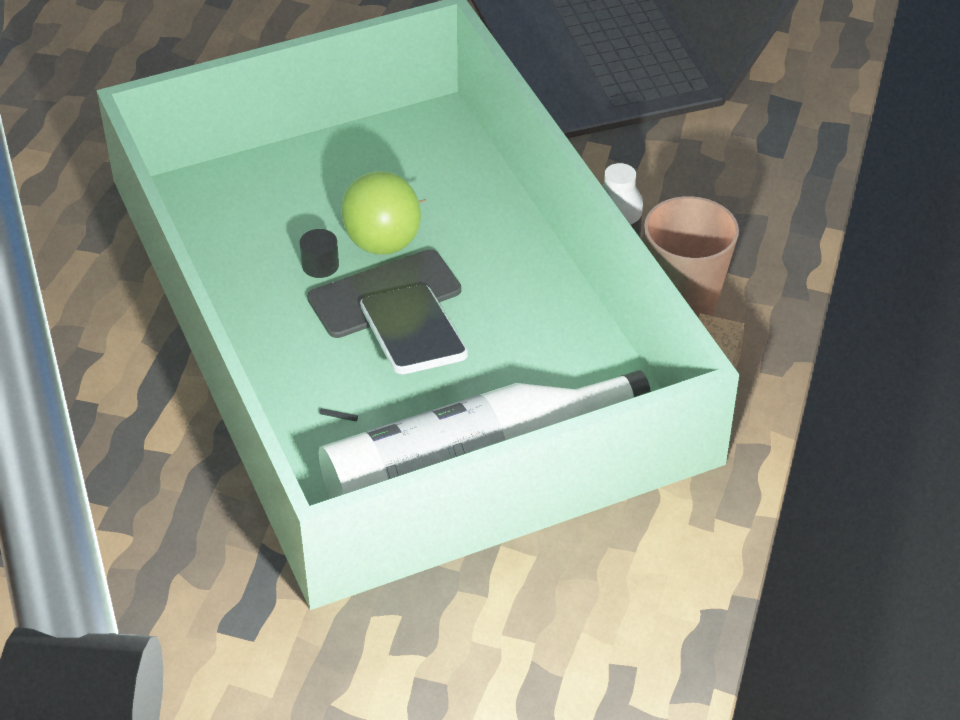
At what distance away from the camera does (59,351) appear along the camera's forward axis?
177.9 cm

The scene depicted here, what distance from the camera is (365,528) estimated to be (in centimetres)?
152.6

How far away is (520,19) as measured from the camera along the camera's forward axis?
2.12 metres

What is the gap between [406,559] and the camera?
157.9 cm

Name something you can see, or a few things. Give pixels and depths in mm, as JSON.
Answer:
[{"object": "cylinder", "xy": [319, 253], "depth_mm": 1821}]

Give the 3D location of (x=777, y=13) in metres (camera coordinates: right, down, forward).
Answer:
(0.315, -0.367, 1.967)

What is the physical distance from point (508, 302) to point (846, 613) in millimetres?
838

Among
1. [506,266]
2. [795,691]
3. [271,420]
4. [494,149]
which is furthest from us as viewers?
[795,691]

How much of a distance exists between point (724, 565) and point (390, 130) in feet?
2.16

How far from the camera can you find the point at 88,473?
5.496 ft

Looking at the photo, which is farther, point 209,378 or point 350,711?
point 209,378

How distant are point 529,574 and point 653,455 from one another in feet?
0.50

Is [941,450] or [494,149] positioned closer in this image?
[494,149]

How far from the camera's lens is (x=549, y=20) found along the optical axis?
2120mm

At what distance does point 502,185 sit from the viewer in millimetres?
1939

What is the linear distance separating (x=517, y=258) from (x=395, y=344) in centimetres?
20.4

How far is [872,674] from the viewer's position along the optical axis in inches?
92.50

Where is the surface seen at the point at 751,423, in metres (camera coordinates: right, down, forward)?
(0.251, 0.059, 1.716)
